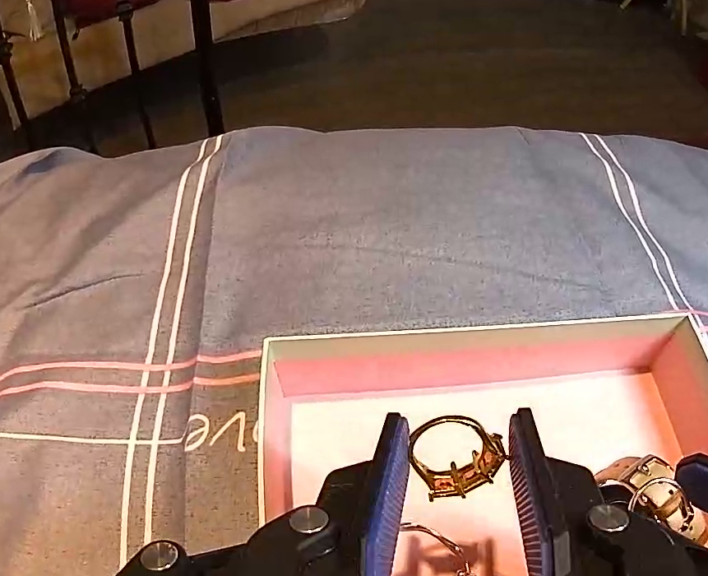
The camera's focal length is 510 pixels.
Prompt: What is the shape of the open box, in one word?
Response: Rectangular

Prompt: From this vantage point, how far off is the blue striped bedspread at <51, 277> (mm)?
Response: 305 mm

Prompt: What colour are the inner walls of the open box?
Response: Pink

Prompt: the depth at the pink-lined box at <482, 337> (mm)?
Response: 207 mm

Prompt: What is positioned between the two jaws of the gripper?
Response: A gold-coloured ring

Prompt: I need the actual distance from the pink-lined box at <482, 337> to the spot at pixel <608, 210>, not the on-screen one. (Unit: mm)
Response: 184 mm

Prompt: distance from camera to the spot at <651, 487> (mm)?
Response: 148 mm

